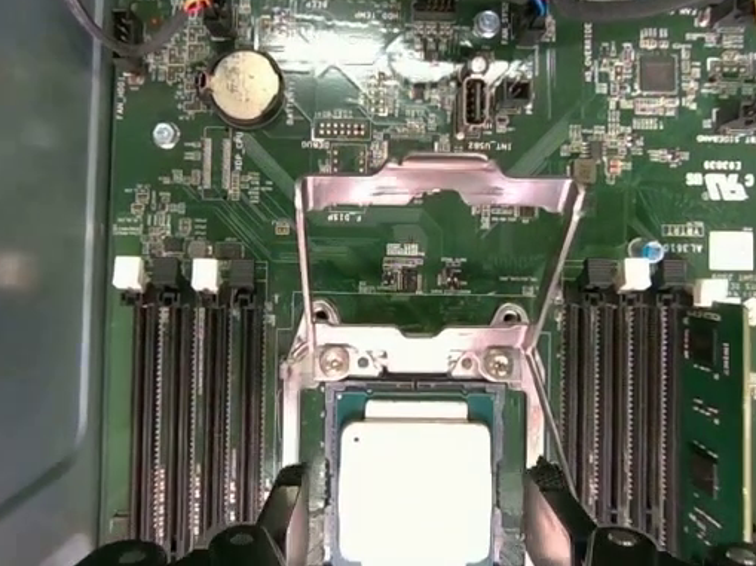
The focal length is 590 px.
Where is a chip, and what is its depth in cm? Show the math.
Position in the image: (655, 69)
Edges: (639, 74), (676, 74)
Apparent span = 676 − 639 = 37 px
True span ≈ 1.1 cm
Distance from the camera = focal length × true span / apparent span = 590 × 1.1 / 37 = 17.5 cm
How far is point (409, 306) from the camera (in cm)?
17.2
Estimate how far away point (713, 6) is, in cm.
17.5
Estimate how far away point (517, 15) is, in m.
0.17
